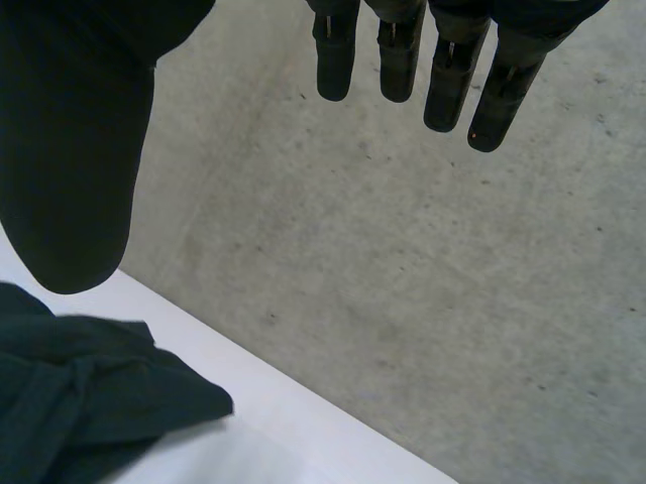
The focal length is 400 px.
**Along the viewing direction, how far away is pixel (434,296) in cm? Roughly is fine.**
64

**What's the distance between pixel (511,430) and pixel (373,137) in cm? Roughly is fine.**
52

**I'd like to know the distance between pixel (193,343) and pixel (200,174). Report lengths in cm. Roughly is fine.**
28

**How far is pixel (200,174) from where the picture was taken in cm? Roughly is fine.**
69

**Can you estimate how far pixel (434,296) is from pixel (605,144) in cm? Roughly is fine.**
34

